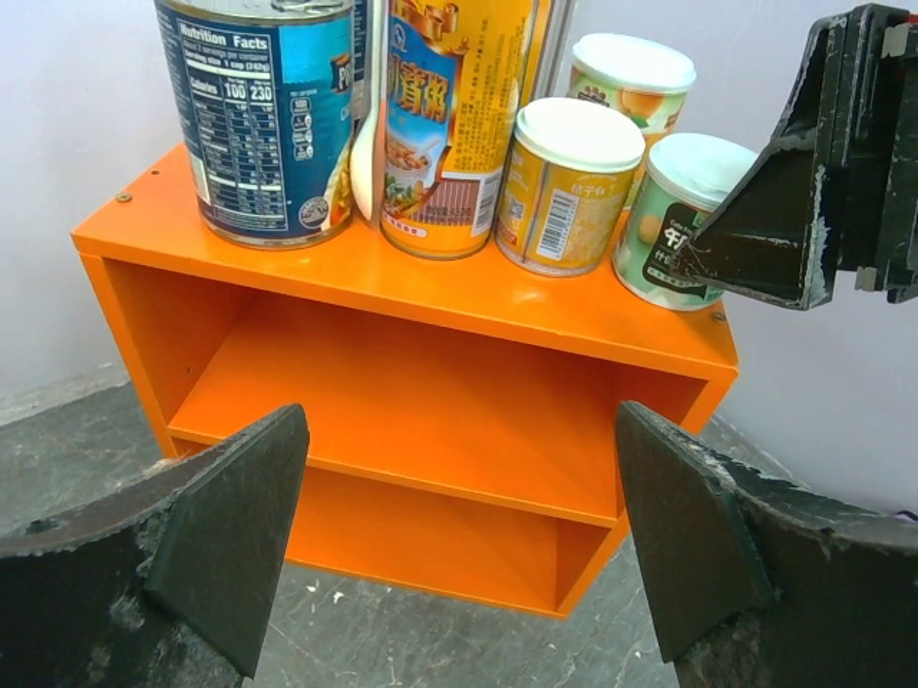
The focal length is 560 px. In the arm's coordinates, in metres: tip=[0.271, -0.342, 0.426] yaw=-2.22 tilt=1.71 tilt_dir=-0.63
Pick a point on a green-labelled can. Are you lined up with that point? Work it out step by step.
Green-labelled can: pixel (693, 168)
Going straight down, the gripper lands at: (400, 683)
Offset right in the picture ≈ 0.113 m
Offset up in the picture ≈ 0.157 m
Picture right, in the arm's axes = (cos(yaw), sin(yaw)) = (cos(-2.22), sin(-2.22)) = (-0.605, -0.797)
Picture up, in the arm's axes = (-sin(yaw), cos(yaw)) = (0.797, -0.605)
Move = offset right × picture right + offset up × picture up = 0.113 × (-0.605, -0.797) + 0.157 × (0.797, -0.605) = (0.057, -0.185) m
New position = tip + move = (0.271, -0.342) + (0.057, -0.185) = (0.328, -0.527) m
Distance to move = √(0.057² + (-0.185)²) = 0.194 m
Lined up (within 0.02 m)? 0.194 ≥ 0.02, so no
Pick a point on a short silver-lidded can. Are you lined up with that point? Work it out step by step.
Short silver-lidded can: pixel (260, 68)
Going straight down, the gripper lands at: (400, 683)
Offset right in the picture ≈ -0.087 m
Offset up in the picture ≈ 0.150 m
Picture right, in the arm's axes = (cos(yaw), sin(yaw)) = (cos(-2.22), sin(-2.22)) = (-0.605, -0.797)
Picture up, in the arm's axes = (-sin(yaw), cos(yaw)) = (0.797, -0.605)
Move = offset right × picture right + offset up × picture up = -0.087 × (-0.605, -0.797) + 0.150 × (0.797, -0.605) = (0.172, -0.021) m
New position = tip + move = (0.271, -0.342) + (0.172, -0.021) = (0.443, -0.363) m
Distance to move = √(0.172² + (-0.021)²) = 0.173 m
Lined up (within 0.02 m)? 0.173 ≥ 0.02, so no
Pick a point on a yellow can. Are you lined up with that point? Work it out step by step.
Yellow can: pixel (578, 149)
Going straight down, the gripper lands at: (400, 683)
Offset right in the picture ≈ 0.055 m
Offset up in the picture ≈ 0.156 m
Picture right, in the arm's axes = (cos(yaw), sin(yaw)) = (cos(-2.22), sin(-2.22)) = (-0.605, -0.797)
Picture up, in the arm's axes = (-sin(yaw), cos(yaw)) = (0.797, -0.605)
Move = offset right × picture right + offset up × picture up = 0.055 × (-0.605, -0.797) + 0.156 × (0.797, -0.605) = (0.091, -0.138) m
New position = tip + move = (0.271, -0.342) + (0.091, -0.138) = (0.362, -0.480) m
Distance to move = √(0.091² + (-0.138)²) = 0.165 m
Lined up (within 0.02 m)? 0.165 ≥ 0.02, so no
